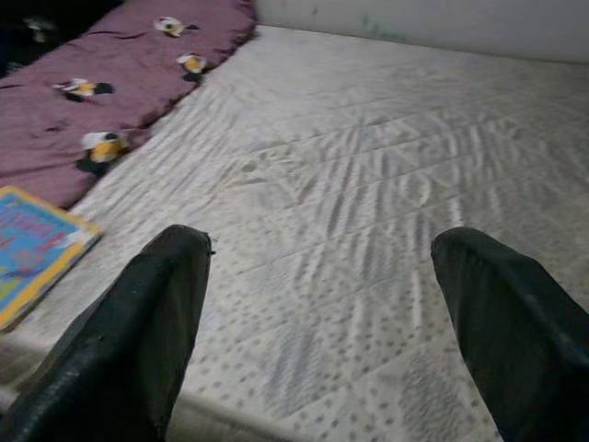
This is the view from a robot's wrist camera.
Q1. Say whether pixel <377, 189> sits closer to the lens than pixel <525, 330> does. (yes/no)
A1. No.

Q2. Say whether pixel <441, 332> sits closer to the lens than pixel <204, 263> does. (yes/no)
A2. No.

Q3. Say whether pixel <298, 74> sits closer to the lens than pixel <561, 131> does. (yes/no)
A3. No.

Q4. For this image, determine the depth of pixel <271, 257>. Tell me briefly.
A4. The camera sees pixel <271, 257> at a depth of 0.546 m.

